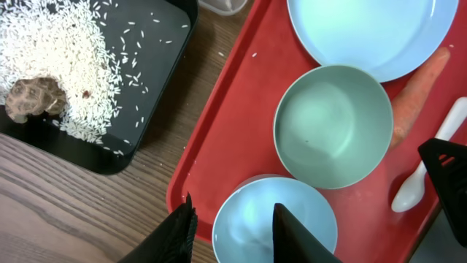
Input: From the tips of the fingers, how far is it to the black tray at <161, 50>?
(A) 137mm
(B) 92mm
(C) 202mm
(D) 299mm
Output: (C)
